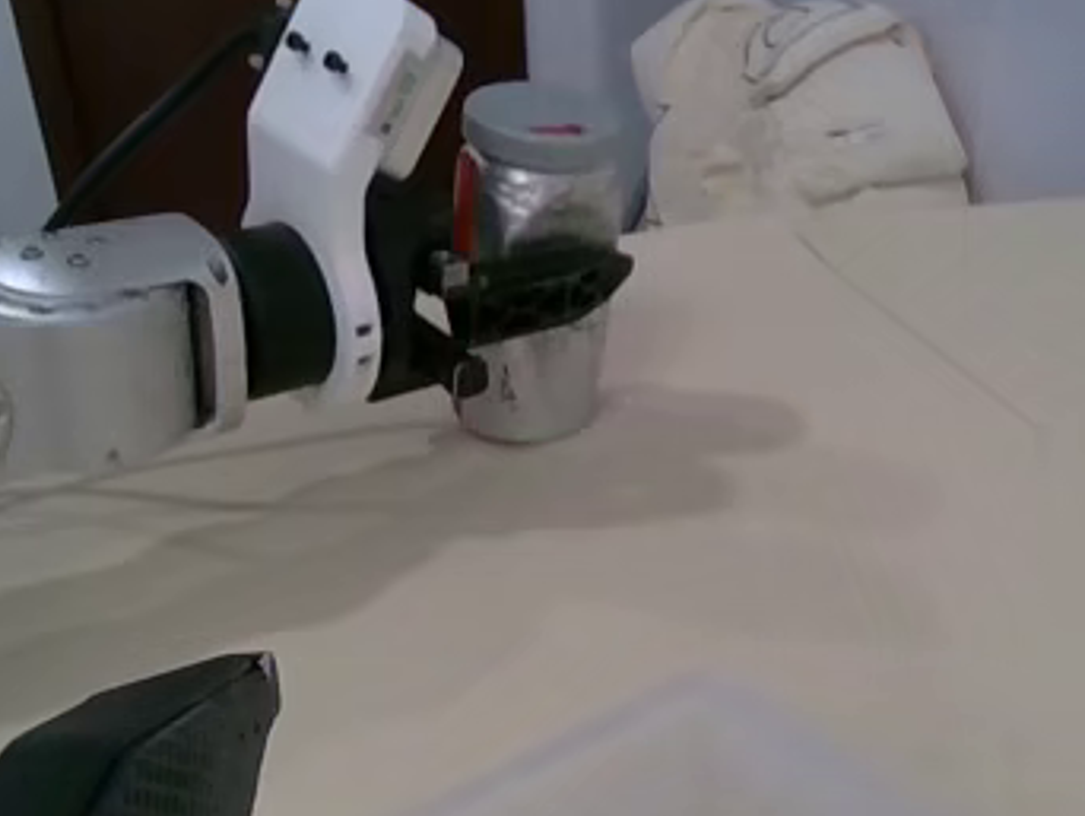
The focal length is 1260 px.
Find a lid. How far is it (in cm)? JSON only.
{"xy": [544, 128], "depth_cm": 37.3}
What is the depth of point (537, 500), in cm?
40.9
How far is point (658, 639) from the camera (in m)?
0.339
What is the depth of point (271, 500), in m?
0.409
